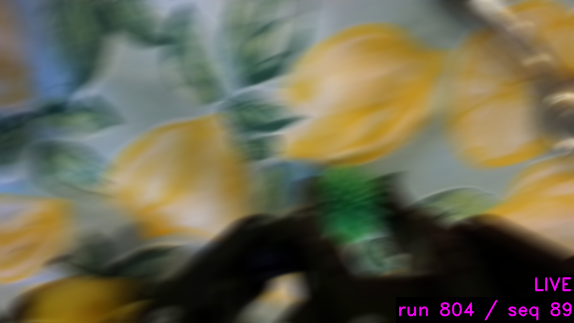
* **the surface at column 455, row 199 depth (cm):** 18.2
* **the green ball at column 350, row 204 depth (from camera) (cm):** 15.4
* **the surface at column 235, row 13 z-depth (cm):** 14.6
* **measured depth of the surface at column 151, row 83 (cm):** 15.1
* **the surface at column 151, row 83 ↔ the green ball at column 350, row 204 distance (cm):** 10.7
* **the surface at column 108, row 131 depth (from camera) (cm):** 14.6
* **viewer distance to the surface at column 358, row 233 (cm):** 15.7
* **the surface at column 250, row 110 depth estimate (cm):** 16.3
